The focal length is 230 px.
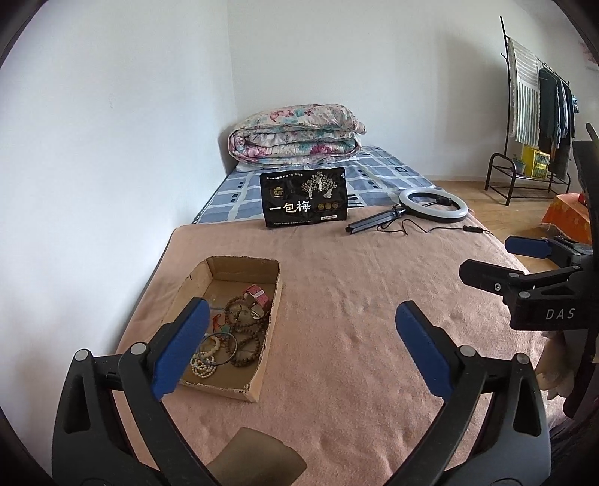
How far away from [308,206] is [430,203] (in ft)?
1.435

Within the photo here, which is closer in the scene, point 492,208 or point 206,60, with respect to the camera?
point 206,60

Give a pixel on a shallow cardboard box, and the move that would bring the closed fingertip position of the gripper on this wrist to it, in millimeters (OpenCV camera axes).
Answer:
[195,284], offset (-206, 61, 284)

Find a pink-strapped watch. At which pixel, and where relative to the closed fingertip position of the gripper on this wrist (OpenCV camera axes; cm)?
(258, 295), offset (-6.5, 6.0, 22.2)

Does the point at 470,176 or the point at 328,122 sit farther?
the point at 470,176

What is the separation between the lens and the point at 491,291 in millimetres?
111

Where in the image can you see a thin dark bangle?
(219, 348)

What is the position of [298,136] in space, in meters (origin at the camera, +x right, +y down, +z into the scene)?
(-0.010, -0.532, 1.155)

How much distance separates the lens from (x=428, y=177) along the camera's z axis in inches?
70.22

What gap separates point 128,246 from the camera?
1.427 feet

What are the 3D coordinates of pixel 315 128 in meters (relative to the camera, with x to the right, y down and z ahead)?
(0.078, -0.565, 1.117)

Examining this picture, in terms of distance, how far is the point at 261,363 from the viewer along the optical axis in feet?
0.872

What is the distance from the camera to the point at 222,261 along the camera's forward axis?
1.491ft

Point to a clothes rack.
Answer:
[539, 112]

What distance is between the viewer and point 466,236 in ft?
1.766

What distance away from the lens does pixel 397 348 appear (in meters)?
0.312

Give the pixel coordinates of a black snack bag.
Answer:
[304,198]

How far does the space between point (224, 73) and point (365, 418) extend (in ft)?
5.449

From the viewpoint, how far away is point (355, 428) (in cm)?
21.6

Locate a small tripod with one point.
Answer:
(377, 220)

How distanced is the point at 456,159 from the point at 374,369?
6.952 ft

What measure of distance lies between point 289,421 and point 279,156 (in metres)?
1.179
